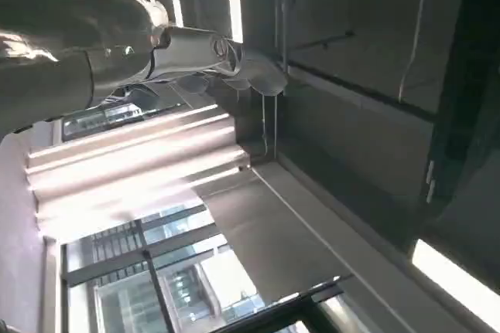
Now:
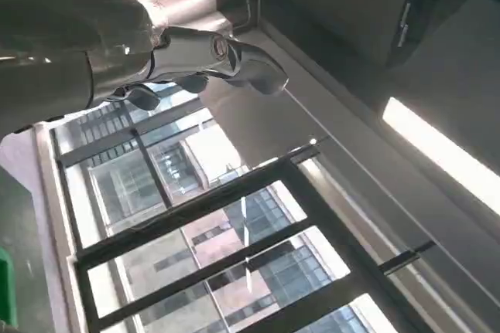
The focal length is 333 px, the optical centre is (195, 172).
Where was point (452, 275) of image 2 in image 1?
out of view
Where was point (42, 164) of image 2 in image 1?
[45, 282]
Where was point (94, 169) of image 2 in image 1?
[101, 289]
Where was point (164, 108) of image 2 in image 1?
[181, 231]
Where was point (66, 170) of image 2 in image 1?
[70, 289]
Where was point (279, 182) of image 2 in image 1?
[299, 323]
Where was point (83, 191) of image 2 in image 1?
[85, 313]
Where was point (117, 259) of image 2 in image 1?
out of view
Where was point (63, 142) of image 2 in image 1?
[72, 259]
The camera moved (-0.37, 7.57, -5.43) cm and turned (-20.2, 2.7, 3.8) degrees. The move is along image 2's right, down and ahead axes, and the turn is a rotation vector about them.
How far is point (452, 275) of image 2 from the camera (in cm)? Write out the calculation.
Same point in image 1: out of view, so can't triangulate
Depth by eye ~ 215.2 cm
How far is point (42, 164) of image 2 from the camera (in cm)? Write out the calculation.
Same point in image 1: (45, 282)
Lens distortion: small
With the camera's turn undone = (45, 282) rotated by (20.2, -2.7, -3.8) degrees = (38, 172)
Parallax in y = 172 - 164 = 8 px, too small to triangulate
Depth by eye ~ 333.4 cm
